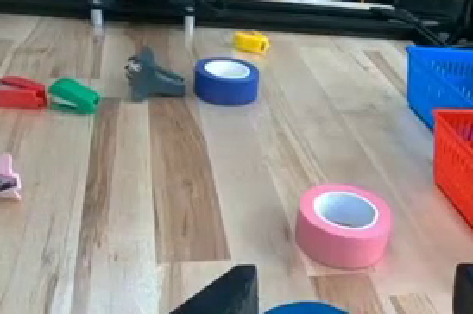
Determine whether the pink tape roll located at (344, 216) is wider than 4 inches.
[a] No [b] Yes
a

